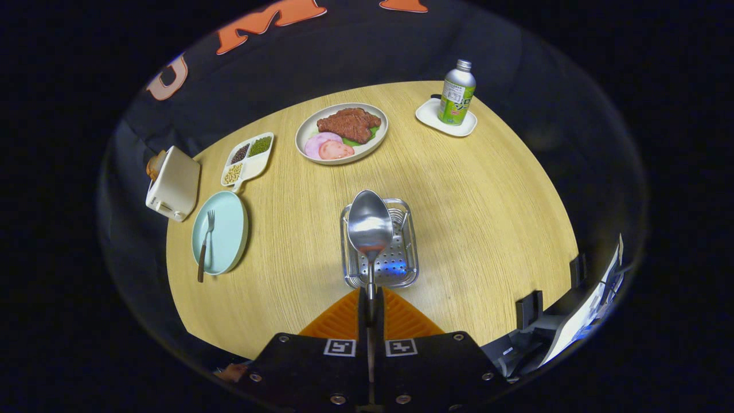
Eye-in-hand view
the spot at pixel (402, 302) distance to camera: 11.5 centimetres
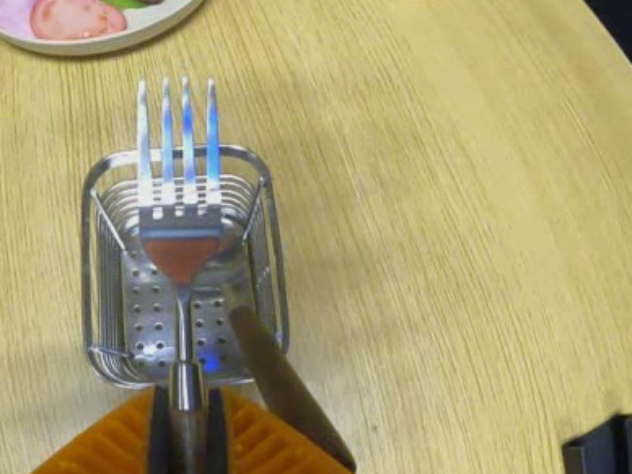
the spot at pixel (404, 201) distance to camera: 32.4 centimetres
